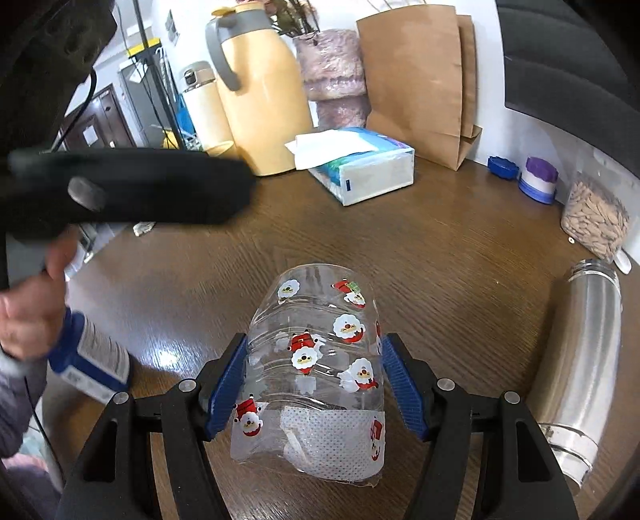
I want to know how far the spot at pixel x=238, y=250 is from the camera. Measure in centimetres. Round it. Say it as you would aloud.
twenty-five centimetres
please estimate depth for the spot at pixel x=346, y=171
Measure in centimetres. Round it. Say it as you would aloud.
twenty-four centimetres
As seen in the photo, which lies farther from the camera: the spot at pixel x=409, y=227 or the spot at pixel x=344, y=92?
the spot at pixel x=344, y=92
Give an estimate of the distance between the spot at pixel x=346, y=171 and the spot at pixel x=368, y=77. Measure in centimetres. Round it. Say it as you would aloud.
twenty-eight centimetres
From the camera, how far is the spot at pixel x=349, y=329? Measure in centimetres. Round it. Say it as you would aloud.
ten centimetres
So is the spot at pixel x=368, y=77 further from the camera than 80 centimetres, would you say?
no
Estimate the distance between the camera and the spot at pixel x=468, y=281. Measure in centimetres. Round it. Say it as you would aloud.
seventeen centimetres
Using depth, how far is the spot at pixel x=349, y=329 from the spot at pixel x=238, y=250? Measure in centimetres. Round it. Say it as you would aloud.
nineteen centimetres
